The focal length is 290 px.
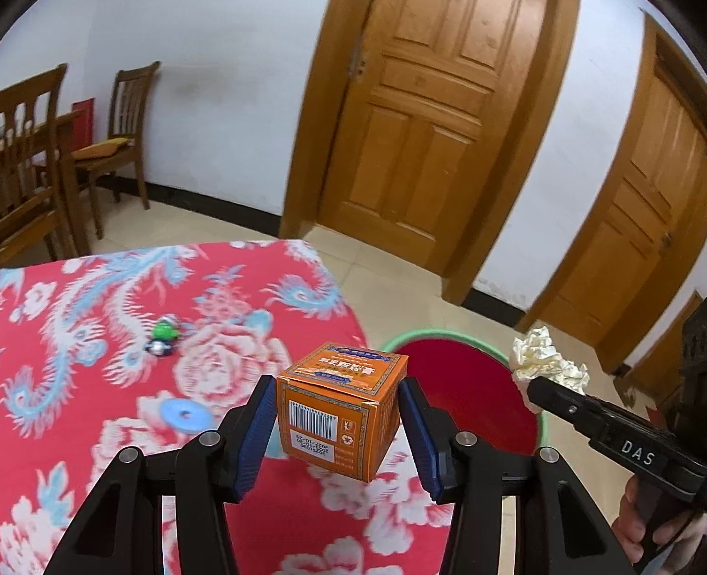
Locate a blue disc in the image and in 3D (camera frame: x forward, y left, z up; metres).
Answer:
(186,416), at (0.188, 0.134, -0.102)

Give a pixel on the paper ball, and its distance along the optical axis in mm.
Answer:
(547, 362), 158 mm

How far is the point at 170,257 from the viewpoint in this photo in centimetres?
33.3

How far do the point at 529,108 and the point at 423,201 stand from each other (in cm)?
73.0

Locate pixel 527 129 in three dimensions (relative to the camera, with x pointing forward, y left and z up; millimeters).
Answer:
(875, -692, 639)

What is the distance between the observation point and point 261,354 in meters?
0.262

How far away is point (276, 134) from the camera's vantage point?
3.816 feet

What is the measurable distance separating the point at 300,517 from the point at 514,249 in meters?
1.329

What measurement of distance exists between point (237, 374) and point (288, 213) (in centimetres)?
122.7

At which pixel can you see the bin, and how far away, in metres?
(442, 336), 0.392 metres

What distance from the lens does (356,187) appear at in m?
1.481

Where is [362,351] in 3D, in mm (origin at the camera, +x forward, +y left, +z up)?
(134, -4, -30)

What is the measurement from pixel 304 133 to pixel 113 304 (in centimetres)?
112.2

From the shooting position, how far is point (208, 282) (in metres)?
0.319

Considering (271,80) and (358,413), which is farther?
(271,80)

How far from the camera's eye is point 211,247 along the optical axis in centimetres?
37.4

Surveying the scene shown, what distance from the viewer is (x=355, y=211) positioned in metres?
1.548

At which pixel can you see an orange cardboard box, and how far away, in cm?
[343,409], 10.0 cm

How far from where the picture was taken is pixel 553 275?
117.5 cm

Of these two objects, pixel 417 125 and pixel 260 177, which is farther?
pixel 260 177

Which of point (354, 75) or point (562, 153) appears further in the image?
point (354, 75)

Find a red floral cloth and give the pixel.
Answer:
(90, 362)
